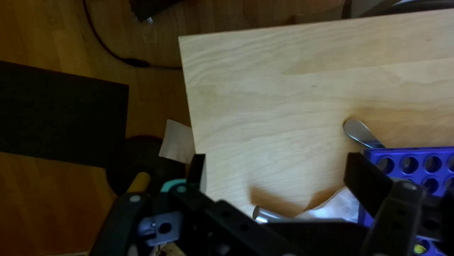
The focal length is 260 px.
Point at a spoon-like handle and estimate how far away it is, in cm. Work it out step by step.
Pixel: (360, 132)
Opposite edges: (359, 143), (368, 128)
Apparent size = √((368 - 359)² + (143 - 128)²) = 17 px
Real size ≈ 2.5 cm
Distance from the camera = focal length × real size / apparent size = 260 × 2.5 / 17 = 38.2 cm
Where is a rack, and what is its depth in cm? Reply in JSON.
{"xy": [397, 153], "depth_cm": 35.3}
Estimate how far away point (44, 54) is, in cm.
100.8
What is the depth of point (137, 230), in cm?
9.2
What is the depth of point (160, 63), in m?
1.037
